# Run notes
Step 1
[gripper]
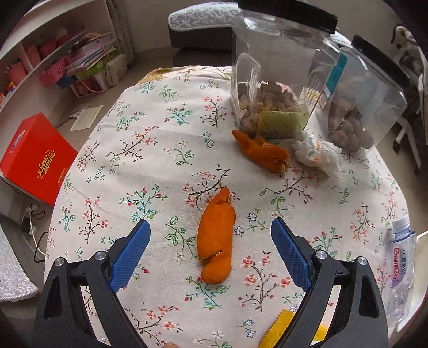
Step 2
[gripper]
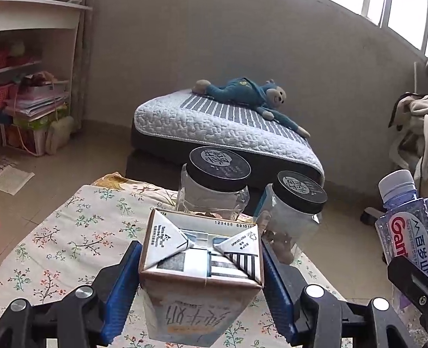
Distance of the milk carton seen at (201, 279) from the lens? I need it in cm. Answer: About 8.0 centimetres
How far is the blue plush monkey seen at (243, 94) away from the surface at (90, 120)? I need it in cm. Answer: About 89.9 centimetres
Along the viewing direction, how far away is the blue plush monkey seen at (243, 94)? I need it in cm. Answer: About 87.9 centimetres
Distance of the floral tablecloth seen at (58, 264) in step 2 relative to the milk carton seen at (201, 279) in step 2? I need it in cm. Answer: About 33.0 centimetres
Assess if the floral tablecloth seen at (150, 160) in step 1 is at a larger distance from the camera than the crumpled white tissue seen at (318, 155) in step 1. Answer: Yes
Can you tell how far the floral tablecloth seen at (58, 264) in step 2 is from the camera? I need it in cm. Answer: About 29.0 centimetres
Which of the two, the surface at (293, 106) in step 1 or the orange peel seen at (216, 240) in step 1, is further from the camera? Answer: The surface at (293, 106) in step 1
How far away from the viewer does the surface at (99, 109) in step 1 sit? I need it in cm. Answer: About 68.1 centimetres
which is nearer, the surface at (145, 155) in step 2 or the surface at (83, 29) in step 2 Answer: The surface at (145, 155) in step 2
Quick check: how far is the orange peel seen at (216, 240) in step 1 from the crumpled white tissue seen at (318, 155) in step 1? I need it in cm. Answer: About 12.9 centimetres
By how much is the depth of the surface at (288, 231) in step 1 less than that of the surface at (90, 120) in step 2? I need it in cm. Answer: 114.0 centimetres
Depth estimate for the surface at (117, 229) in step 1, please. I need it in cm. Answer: About 15.2 centimetres
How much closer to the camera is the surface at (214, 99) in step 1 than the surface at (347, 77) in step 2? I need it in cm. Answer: 82.2 centimetres
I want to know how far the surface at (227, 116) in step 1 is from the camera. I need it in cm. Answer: About 21.2 centimetres
